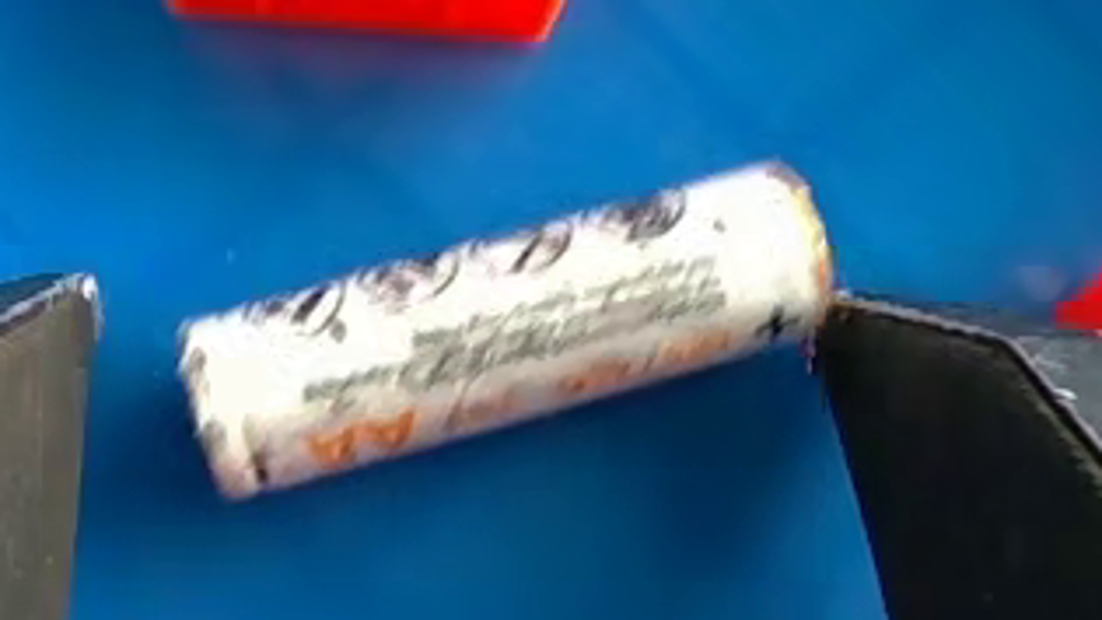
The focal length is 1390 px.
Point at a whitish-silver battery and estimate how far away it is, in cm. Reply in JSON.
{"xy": [502, 331], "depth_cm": 9.9}
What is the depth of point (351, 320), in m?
0.099
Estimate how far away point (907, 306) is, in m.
0.094
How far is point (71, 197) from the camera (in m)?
0.115
